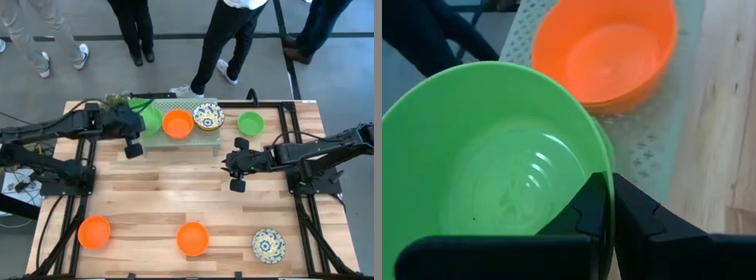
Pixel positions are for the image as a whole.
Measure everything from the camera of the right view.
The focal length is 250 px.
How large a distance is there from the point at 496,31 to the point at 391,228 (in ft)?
5.714

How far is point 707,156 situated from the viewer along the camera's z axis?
31.0 cm

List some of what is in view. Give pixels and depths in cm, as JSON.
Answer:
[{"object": "green bowl", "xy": [481, 170], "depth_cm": 15.5}]

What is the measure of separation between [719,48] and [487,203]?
36.6 centimetres

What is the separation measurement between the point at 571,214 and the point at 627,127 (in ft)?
1.015

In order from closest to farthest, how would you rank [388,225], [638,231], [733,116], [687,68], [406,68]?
[638,231], [388,225], [733,116], [687,68], [406,68]

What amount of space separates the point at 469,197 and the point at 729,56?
1.210ft

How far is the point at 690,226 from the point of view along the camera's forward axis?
6.1 centimetres

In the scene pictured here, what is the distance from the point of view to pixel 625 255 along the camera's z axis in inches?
3.05

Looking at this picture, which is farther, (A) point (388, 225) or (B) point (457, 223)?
(B) point (457, 223)

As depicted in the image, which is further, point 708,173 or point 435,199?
point 708,173

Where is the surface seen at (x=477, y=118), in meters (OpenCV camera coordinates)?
(-0.052, -0.012, 0.149)

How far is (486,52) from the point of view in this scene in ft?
4.378

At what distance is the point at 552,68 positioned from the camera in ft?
0.797

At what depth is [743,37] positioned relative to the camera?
33.6 centimetres

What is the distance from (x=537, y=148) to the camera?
0.150 metres

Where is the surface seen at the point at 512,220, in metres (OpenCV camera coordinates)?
(-0.032, 0.046, 0.145)

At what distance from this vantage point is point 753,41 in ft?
1.079
